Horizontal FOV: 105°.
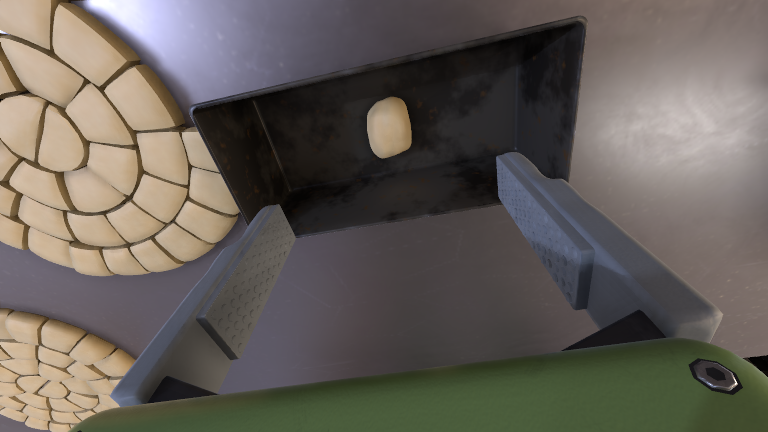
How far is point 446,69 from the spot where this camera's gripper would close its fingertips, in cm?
15.5

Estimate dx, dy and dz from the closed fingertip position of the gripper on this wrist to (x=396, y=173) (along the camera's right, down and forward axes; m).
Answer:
(0.010, -0.034, 0.141)

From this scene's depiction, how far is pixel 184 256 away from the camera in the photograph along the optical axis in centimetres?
33.0

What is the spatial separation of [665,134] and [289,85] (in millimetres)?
323

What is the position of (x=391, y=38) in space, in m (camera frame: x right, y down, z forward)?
(0.006, -0.140, 0.235)

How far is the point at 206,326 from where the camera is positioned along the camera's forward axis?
9.1 centimetres

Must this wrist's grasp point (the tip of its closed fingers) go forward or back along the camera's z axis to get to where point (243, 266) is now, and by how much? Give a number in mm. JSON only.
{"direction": "back", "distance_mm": 35}

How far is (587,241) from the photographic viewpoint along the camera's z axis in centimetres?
7.6

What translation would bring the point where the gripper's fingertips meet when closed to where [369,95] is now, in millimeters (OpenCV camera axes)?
(-14, -95, 108)

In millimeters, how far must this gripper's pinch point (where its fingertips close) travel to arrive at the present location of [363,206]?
107

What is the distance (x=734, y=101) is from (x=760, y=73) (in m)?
0.023

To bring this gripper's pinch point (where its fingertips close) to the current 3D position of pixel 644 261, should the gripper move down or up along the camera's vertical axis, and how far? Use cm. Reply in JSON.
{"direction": "down", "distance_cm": 1.8}

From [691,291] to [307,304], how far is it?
1.255 feet

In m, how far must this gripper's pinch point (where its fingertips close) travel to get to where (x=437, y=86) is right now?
0.150

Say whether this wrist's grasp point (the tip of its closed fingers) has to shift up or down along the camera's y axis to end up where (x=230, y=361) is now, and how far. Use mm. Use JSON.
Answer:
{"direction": "down", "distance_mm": 56}

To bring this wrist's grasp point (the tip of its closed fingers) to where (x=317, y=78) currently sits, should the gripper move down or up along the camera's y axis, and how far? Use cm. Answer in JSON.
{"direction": "up", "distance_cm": 7.4}

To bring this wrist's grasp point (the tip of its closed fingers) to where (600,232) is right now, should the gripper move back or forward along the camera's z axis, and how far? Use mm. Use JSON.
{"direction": "back", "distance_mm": 69}

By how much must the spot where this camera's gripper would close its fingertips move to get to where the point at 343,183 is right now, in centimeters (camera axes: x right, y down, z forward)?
(-4.2, -2.5, 14.7)

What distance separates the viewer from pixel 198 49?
0.241 m

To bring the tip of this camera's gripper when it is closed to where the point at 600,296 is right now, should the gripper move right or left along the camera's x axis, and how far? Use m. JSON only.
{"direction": "right", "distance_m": 0.053}
